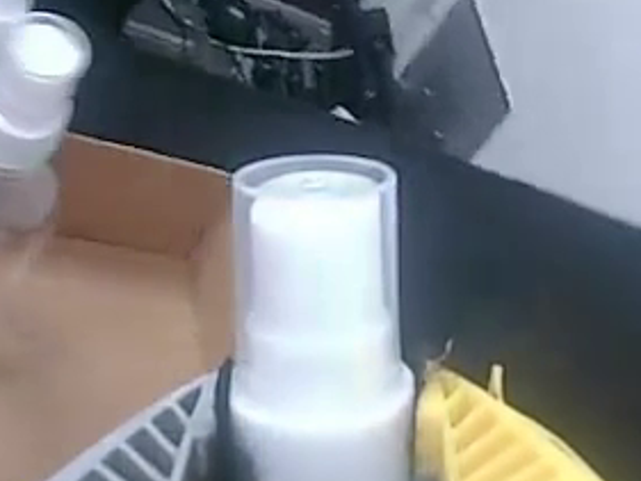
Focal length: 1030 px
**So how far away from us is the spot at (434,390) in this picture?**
It's about 4.9 inches away.

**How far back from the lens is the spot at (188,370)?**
Roughly 15.3 inches.

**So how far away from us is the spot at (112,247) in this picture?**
Around 15.9 inches.

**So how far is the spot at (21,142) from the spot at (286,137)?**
Best guess: 11.0 inches.

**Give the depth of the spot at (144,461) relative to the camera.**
About 4.3 inches from the camera.

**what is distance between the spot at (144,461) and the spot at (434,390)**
About 1.4 inches, straight-line.

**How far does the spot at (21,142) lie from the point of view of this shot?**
The depth is 9.5 inches.

